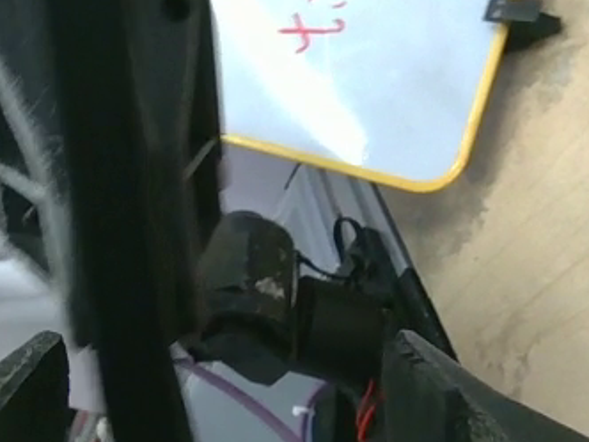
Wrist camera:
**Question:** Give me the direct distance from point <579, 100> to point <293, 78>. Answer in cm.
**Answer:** 16.8

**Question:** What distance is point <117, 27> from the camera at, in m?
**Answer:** 0.097

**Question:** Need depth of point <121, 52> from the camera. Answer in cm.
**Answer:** 9.8

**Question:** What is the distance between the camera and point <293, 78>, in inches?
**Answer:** 19.3

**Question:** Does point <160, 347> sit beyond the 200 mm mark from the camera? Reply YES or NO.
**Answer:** NO

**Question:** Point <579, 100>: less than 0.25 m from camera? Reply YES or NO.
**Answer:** NO

